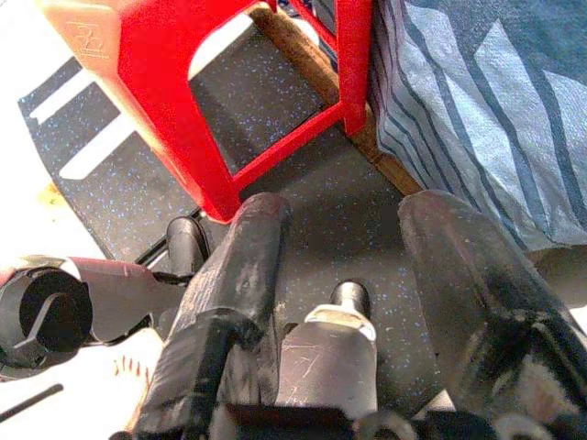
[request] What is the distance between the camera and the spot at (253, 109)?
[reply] Roughly 68.4 cm
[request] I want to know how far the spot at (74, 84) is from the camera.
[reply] Roughly 72.4 cm
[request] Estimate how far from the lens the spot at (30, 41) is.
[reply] Roughly 88.3 cm
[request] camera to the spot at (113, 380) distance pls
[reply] Roughly 74.7 cm
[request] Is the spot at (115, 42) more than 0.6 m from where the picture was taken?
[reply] No
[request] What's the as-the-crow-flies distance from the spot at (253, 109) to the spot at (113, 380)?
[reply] Roughly 61.2 cm
